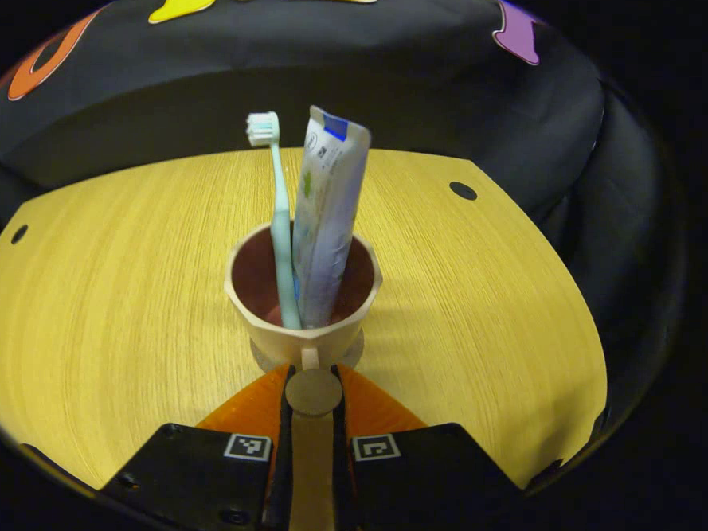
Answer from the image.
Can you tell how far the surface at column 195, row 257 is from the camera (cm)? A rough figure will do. 31
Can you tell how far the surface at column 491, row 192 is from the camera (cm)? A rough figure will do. 54
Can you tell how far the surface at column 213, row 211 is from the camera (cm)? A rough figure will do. 36
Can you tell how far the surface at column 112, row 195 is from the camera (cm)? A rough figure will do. 33
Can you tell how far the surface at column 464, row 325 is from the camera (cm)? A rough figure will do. 32
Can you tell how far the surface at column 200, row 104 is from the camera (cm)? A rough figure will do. 30
